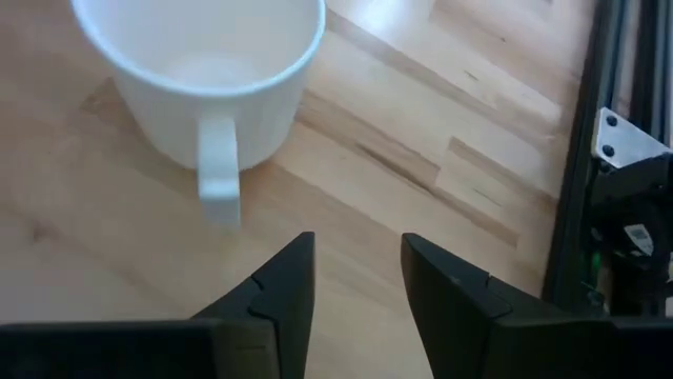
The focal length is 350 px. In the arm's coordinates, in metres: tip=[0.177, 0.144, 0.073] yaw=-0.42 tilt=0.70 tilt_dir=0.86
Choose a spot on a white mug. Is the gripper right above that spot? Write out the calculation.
White mug: at (208, 57)
Going straight down, the gripper lands at: (315, 266)
Offset right in the image ≈ -0.068 m
Offset up in the image ≈ 0.116 m
Image right, in the arm's axes = (cos(yaw), sin(yaw)) = (cos(-0.42), sin(-0.42)) = (0.913, -0.408)
Image up, in the arm's axes = (-sin(yaw), cos(yaw)) = (0.408, 0.913)
Move = offset right × image right + offset up × image up = -0.068 × (0.913, -0.408) + 0.116 × (0.408, 0.913) = (-0.015, 0.134) m
New position = tip + move = (0.177, 0.144) + (-0.015, 0.134) = (0.162, 0.278) m
Distance to move = √((-0.015)² + 0.134²) = 0.135 m
Lined up (within 0.02 m)? 0.135 ≥ 0.02, so no
